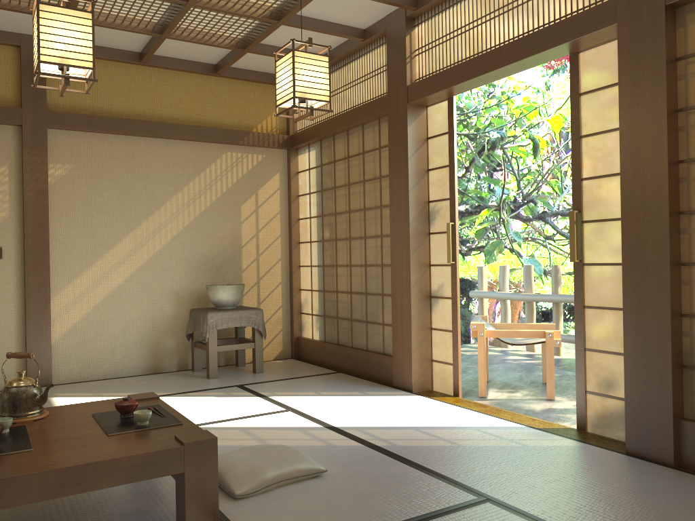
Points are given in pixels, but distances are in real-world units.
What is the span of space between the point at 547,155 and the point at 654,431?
25.2ft

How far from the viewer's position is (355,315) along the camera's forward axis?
18.0 feet

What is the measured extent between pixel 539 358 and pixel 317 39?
4.12 meters

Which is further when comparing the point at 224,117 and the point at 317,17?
the point at 224,117

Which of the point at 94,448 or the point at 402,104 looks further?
the point at 402,104

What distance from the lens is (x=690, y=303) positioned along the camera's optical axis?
291 cm

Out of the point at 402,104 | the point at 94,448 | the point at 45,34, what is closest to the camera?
the point at 94,448

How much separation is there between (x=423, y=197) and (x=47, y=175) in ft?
10.5

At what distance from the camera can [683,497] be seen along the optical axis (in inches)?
99.2

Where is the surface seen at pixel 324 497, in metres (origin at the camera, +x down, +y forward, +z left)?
(1.02, 2.59, 0.10)

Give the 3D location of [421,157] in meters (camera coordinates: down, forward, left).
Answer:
(-0.81, 4.70, -0.58)

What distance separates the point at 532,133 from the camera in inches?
397

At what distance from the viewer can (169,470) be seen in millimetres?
2218

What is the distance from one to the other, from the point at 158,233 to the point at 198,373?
4.53 ft

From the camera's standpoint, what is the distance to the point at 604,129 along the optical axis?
3412 millimetres

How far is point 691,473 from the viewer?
9.18 feet

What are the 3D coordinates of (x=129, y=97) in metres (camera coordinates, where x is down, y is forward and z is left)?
(-1.52, 5.59, 2.03)

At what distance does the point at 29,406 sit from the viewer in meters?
2.66

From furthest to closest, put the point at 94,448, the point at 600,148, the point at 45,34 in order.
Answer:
the point at 600,148 → the point at 45,34 → the point at 94,448

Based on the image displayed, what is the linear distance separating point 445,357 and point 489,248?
241 inches

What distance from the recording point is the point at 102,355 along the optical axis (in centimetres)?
545

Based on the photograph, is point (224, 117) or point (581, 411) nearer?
point (581, 411)

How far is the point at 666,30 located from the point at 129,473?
3067 mm
